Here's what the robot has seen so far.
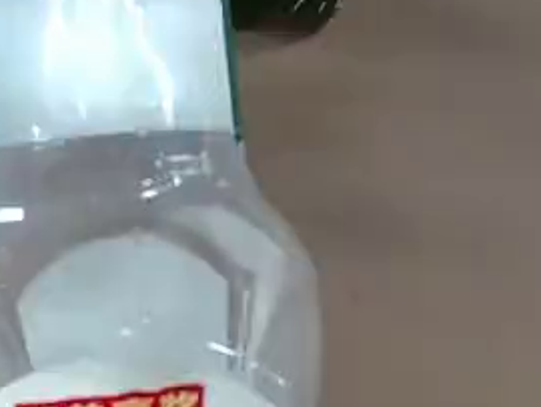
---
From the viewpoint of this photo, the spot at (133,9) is 0.10m away.
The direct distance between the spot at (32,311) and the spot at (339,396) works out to 0.58m.
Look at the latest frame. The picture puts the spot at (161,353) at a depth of 0.09m.
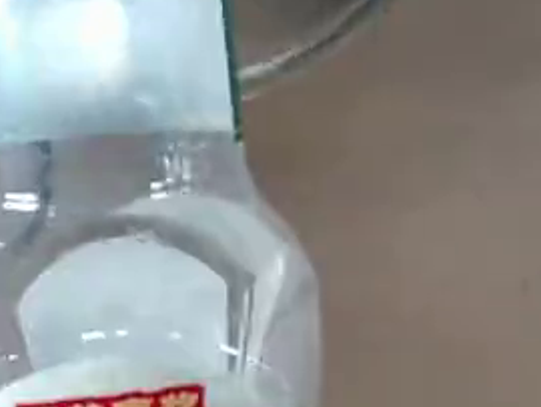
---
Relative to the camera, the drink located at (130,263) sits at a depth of 0.10m.
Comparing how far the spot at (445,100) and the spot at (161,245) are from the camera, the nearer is the spot at (161,245).
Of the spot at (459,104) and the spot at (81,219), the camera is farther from the spot at (459,104).
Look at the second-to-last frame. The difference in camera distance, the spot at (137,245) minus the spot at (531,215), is -0.47m.
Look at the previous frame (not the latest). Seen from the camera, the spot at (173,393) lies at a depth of 0.09m.
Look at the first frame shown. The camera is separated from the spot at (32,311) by 0.10m.
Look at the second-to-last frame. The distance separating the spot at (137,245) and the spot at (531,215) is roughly 0.51m.
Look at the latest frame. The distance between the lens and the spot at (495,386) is 0.54m.
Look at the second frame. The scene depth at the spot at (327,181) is 0.54m.
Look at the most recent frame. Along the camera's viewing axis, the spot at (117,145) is 0.10m out.
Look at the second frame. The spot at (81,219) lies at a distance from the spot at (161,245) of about 0.01m.
